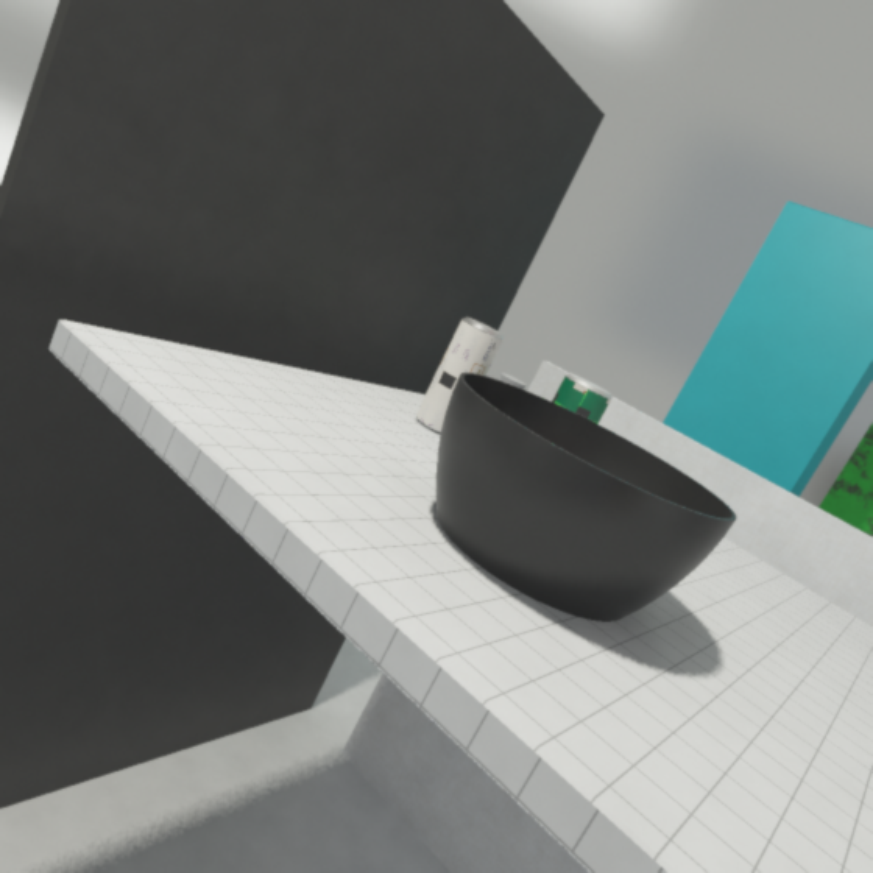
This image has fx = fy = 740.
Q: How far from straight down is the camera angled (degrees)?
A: 77
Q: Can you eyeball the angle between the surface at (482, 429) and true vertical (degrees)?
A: 6
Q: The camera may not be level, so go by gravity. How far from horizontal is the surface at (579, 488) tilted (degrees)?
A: 84
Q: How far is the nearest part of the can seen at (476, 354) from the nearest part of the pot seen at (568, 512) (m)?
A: 0.17
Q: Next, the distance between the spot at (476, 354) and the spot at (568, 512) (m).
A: 0.39
